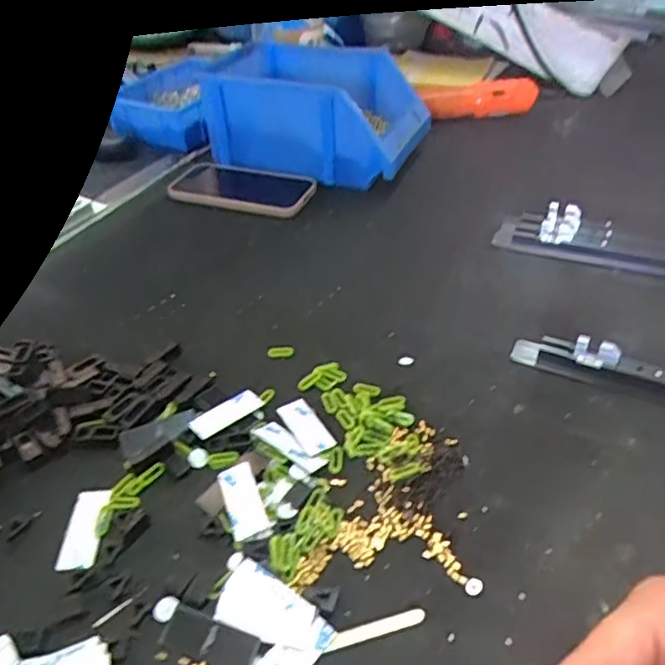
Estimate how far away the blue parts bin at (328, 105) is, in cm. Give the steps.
Endpoints: (201, 106), (430, 120)
Physical size: about 27.2 cm
Size in the image = sqrt((430 - 201)^2 + (120 - 106)^2) = 229 px
Focal length: about 580 px
Depth = focal length * physical size / size in the image = 580 * 27.2 / 229 = 68.9 cm
